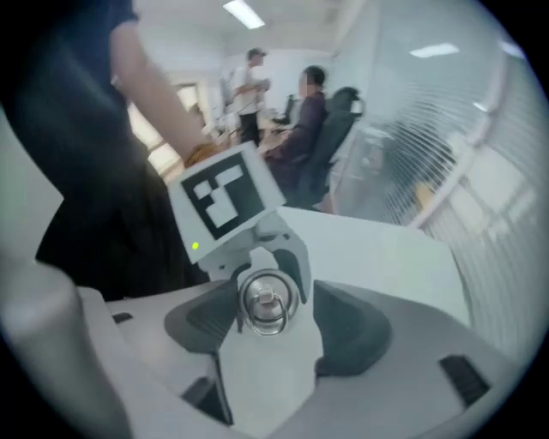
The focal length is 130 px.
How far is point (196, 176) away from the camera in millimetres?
81

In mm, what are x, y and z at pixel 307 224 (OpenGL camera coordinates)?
(88, -18, -332)

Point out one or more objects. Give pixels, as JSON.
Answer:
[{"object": "metal ring", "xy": [265, 322]}]

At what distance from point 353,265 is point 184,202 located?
0.312 metres

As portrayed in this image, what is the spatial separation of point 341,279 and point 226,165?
0.276 meters

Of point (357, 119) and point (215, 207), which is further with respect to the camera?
point (357, 119)

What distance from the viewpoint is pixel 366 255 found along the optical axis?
0.257 m

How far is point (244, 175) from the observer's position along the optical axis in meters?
0.096

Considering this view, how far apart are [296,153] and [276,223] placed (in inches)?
29.80

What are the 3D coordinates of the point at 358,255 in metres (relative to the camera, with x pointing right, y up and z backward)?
(0.193, -0.089, -0.260)

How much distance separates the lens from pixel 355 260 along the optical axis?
254 mm

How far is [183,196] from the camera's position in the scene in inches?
3.10

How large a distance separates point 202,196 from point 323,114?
0.796 metres

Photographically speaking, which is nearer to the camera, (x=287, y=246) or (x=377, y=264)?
(x=287, y=246)

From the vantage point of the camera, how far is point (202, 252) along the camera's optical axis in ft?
0.293

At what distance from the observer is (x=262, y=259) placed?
0.272m

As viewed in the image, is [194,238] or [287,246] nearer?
[194,238]

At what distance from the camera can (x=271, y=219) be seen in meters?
0.114
